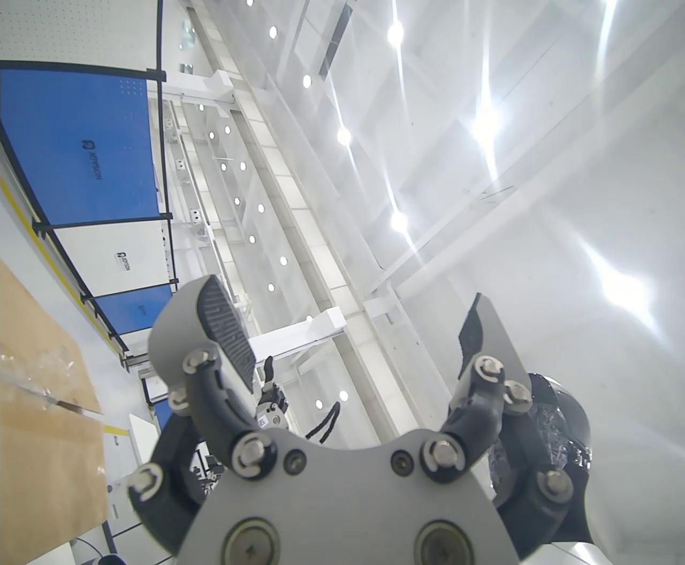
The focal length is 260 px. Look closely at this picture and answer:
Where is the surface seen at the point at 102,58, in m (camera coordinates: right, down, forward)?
(-1.556, -1.404, 1.418)

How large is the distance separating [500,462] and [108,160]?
9.834 ft

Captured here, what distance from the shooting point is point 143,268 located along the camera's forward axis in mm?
3180

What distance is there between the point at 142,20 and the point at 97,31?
26.7 cm

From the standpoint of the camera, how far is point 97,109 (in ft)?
5.364

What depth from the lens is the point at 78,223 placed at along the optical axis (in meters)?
2.273

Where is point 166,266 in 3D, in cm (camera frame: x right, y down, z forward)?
(-247.1, -21.5, 335.0)

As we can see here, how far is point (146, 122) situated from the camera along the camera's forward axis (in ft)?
6.144

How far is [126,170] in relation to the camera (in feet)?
6.888

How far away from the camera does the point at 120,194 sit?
88.40 inches

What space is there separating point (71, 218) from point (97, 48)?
1.563 meters

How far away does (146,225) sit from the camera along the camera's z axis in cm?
267.3

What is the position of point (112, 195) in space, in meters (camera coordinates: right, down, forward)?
(-2.173, -0.794, 2.212)

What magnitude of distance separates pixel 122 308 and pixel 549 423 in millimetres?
4982

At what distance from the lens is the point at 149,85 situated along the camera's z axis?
167.8 centimetres

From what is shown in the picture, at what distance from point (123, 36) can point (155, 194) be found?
1.331 meters

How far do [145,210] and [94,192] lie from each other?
43.8cm

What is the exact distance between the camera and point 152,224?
8.851 feet
